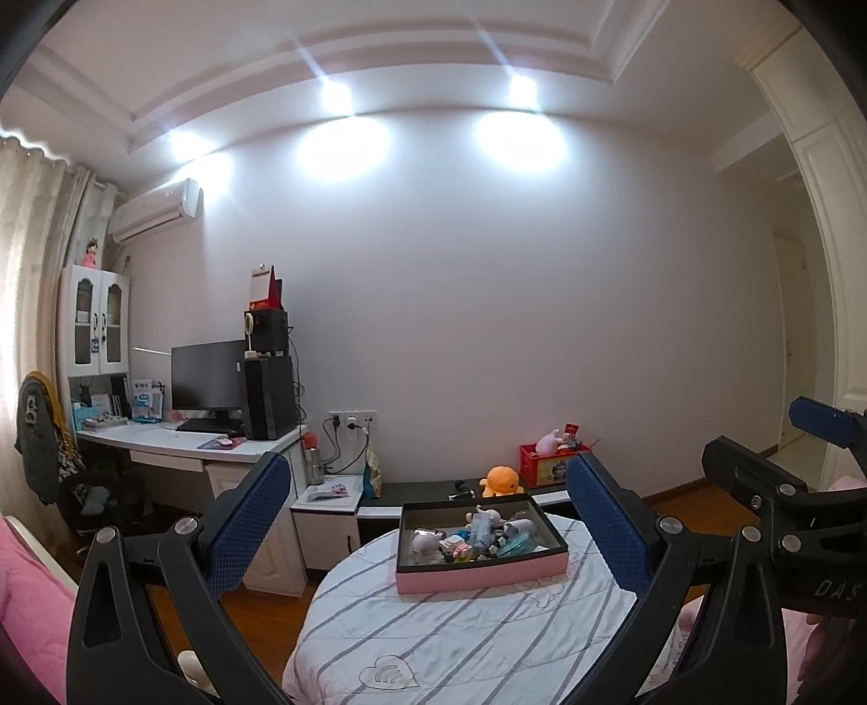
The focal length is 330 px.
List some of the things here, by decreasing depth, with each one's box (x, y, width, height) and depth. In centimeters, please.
- pink plush toy: [535, 428, 27, 28]; 150.8 cm
- black computer monitor: [171, 339, 76, 94]; 149.2 cm
- black keyboard: [177, 418, 66, 16]; 146.9 cm
- red toy basket: [519, 442, 71, 46]; 145.6 cm
- black speaker: [247, 309, 42, 46]; 138.8 cm
- orange plush toy: [480, 466, 45, 32]; 137.6 cm
- black speaker: [240, 355, 58, 85]; 132.6 cm
- white desk: [76, 422, 231, 174]; 113.5 cm
- white plush toy: [504, 518, 32, 21]; 54.4 cm
- white plush toy: [412, 533, 32, 32]; 49.4 cm
- pink and black box: [396, 494, 172, 100]; 43.8 cm

